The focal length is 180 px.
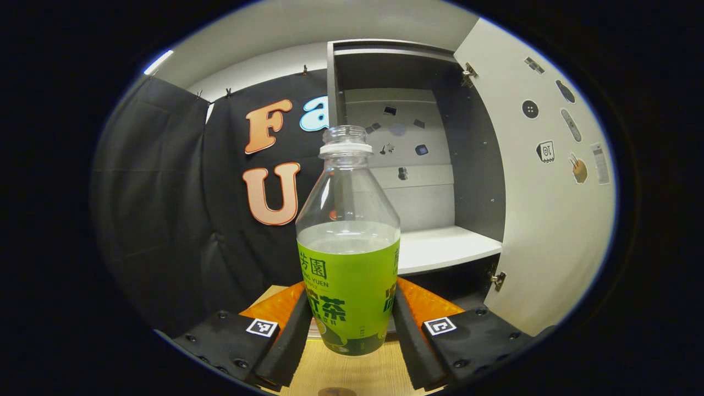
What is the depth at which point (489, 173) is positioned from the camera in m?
0.333

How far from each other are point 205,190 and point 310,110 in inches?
29.11

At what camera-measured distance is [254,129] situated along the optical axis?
0.757 m

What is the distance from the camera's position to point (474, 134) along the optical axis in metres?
0.366

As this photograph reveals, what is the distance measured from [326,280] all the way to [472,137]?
0.529 meters

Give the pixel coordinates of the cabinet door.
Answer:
(544, 220)

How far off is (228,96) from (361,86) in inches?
35.27

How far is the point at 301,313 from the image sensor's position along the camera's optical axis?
0.087m

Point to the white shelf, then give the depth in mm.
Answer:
[446,247], 343 mm

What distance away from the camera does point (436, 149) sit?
1.828 feet

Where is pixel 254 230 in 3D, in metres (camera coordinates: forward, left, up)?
(0.783, 0.485, -0.179)

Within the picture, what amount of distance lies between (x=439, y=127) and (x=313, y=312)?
27.87 inches

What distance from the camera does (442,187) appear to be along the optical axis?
0.550 m

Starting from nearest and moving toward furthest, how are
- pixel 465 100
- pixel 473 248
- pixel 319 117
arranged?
pixel 473 248 → pixel 465 100 → pixel 319 117

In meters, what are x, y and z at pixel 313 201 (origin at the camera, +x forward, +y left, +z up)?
(0.101, 0.022, -0.001)

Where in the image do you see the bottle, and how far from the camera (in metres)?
(348, 258), 0.082 metres

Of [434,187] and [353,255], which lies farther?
[434,187]

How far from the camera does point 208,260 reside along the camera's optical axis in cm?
64.3

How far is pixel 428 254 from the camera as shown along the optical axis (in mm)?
323

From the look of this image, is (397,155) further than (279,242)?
No
